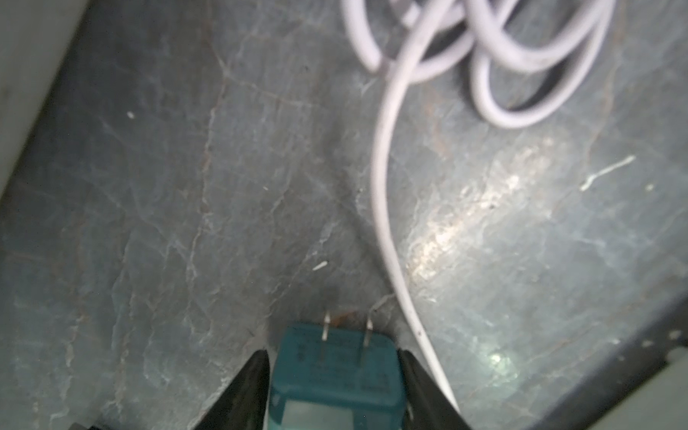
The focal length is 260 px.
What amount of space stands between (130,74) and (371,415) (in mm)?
113

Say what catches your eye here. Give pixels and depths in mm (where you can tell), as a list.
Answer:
- white cable [382,181]
- teal plug [334,378]: 75 mm

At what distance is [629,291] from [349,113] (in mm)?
112

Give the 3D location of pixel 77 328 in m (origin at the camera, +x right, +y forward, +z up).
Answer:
(-0.106, 0.096, -0.042)

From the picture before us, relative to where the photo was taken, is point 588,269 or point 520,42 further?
point 588,269

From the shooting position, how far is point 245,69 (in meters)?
0.070

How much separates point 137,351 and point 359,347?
0.091m

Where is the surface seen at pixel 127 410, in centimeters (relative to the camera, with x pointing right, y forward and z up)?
(-9.8, 11.1, -8.2)

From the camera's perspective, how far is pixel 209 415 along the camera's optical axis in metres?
0.062

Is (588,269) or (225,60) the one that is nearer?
(225,60)

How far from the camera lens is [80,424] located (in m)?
0.113

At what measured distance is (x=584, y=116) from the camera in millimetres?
75

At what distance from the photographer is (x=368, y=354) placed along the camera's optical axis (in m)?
0.084

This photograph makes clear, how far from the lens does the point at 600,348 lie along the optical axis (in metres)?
0.100

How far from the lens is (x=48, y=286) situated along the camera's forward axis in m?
0.090

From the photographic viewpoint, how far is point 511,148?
0.077 m

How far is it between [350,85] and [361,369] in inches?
3.10
